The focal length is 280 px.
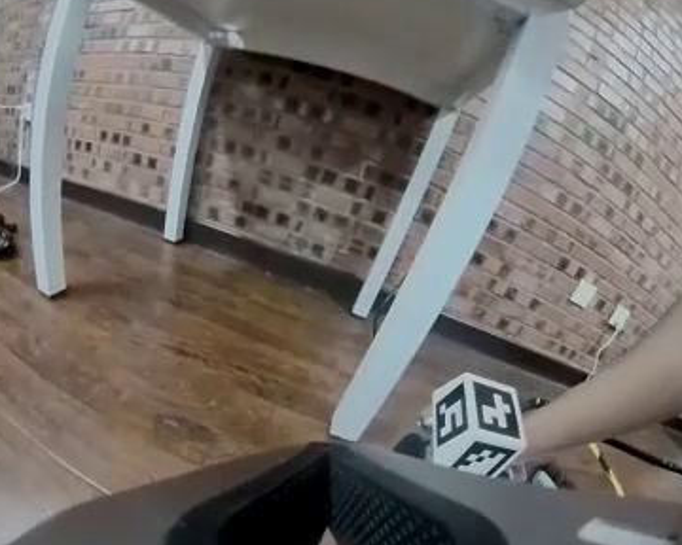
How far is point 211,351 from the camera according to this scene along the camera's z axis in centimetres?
55.7

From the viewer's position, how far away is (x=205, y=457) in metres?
0.35

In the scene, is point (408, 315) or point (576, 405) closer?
point (576, 405)

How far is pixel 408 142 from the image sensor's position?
0.85 m

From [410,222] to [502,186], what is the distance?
52.9 centimetres

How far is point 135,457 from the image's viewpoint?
0.980 feet

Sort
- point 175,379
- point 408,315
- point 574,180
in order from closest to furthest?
point 408,315, point 175,379, point 574,180

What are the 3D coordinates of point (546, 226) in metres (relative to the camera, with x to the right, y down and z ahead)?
(0.701, -0.170, 0.877)

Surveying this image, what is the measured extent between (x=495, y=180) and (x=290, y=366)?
0.52 meters

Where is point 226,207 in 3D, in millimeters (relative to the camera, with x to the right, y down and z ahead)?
(-400, -236, 964)

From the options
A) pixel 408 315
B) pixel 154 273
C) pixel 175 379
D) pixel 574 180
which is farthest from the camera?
pixel 574 180

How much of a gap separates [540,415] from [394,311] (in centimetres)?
21.7

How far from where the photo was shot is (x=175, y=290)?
2.308ft

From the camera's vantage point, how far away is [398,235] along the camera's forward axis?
0.85m

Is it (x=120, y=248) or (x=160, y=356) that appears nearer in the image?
(x=160, y=356)

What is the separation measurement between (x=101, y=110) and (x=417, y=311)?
1.38 meters

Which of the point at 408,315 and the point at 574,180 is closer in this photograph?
the point at 408,315

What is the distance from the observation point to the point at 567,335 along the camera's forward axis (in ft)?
3.24

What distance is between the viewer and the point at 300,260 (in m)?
0.99

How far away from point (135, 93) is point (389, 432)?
1373mm

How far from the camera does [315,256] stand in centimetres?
99.1

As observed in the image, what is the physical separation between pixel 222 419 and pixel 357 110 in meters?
0.88

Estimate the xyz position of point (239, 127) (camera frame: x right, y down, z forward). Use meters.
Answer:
(-0.327, -0.484, 0.874)
